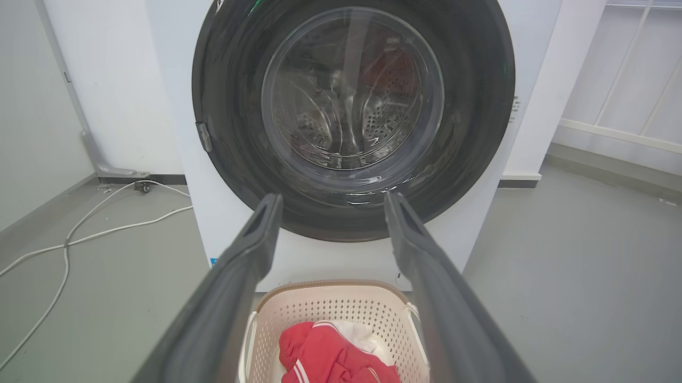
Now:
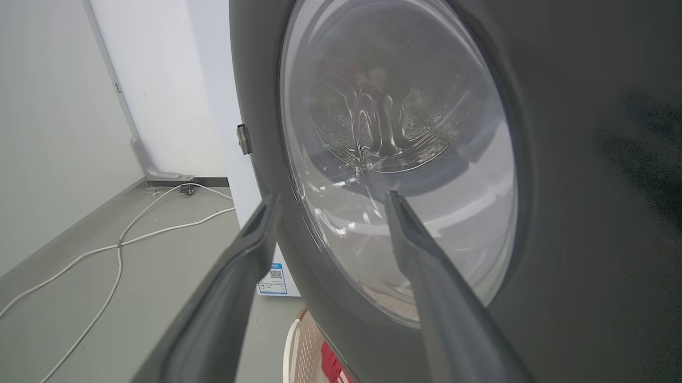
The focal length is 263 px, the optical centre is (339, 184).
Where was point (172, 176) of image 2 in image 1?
[126, 172]
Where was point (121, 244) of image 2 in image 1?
[68, 244]
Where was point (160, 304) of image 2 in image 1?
[111, 305]
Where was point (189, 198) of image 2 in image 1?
[144, 196]
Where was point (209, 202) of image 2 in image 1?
[166, 200]
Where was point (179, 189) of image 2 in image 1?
[133, 186]
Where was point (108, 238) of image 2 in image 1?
[53, 238]
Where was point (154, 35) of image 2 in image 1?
[109, 24]
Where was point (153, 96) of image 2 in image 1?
[106, 87]
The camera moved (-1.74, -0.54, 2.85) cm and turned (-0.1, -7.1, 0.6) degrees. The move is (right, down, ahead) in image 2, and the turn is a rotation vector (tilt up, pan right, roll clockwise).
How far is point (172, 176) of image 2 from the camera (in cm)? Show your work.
In image 1: (126, 172)
Lens distortion: small
With the camera's turn undone = (126, 172) rotated by (0.1, 7.1, -0.6) degrees = (175, 174)
Parallax in x = 175 − 172 = 3 px, too small to triangulate
Depth ≈ 115.8 cm
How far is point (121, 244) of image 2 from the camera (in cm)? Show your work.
In image 1: (68, 244)
Lens distortion: too large to triangulate
Depth ≈ 88.3 cm
